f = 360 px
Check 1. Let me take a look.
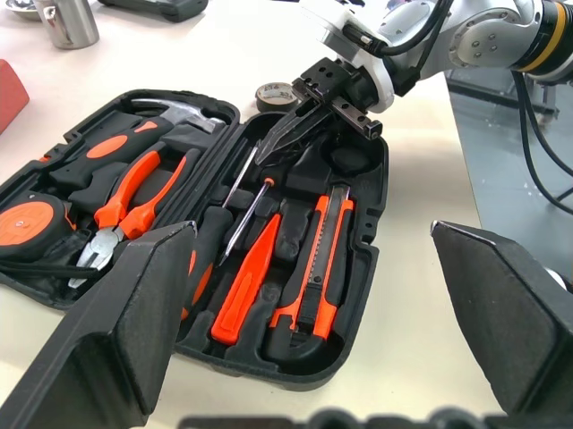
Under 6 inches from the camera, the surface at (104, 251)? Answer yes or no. no
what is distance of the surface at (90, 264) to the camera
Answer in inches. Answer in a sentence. I'd say 9.4 inches.
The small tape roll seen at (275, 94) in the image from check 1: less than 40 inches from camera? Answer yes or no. yes
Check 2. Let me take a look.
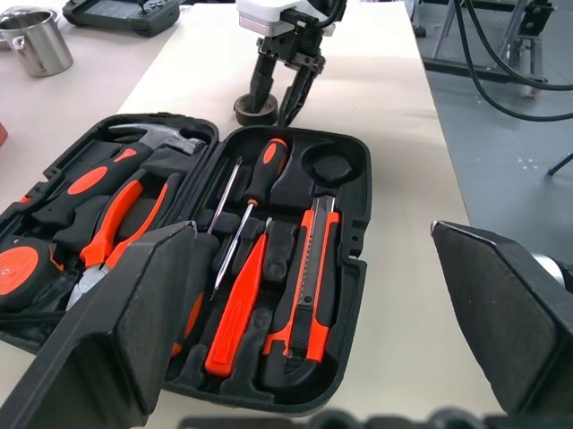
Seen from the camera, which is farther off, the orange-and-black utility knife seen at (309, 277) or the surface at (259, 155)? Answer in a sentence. The surface at (259, 155) is the farther one.
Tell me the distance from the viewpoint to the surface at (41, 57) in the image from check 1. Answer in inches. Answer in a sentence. It's 20.0 inches away.
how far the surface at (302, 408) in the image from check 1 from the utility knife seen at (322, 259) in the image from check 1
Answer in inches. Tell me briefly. About 3.7 inches.
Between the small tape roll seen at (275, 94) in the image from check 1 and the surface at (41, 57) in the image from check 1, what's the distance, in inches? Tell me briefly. About 14.6 inches, straight-line.
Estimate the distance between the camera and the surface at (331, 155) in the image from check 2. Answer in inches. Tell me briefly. Estimated at 13.0 inches.
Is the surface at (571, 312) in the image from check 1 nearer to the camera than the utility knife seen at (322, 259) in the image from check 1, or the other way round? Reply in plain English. Should be the surface at (571, 312) in the image from check 1.
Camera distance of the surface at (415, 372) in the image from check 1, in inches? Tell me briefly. Roughly 8.3 inches from the viewpoint.
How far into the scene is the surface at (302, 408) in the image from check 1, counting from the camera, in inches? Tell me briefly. Looks like 7.8 inches.
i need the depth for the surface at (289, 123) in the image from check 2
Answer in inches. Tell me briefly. Roughly 14.9 inches from the viewpoint.
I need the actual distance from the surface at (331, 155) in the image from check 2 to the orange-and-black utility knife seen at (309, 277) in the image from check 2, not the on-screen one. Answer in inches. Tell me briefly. 5.2 inches or so.
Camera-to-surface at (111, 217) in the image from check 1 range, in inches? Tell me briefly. About 10.2 inches.
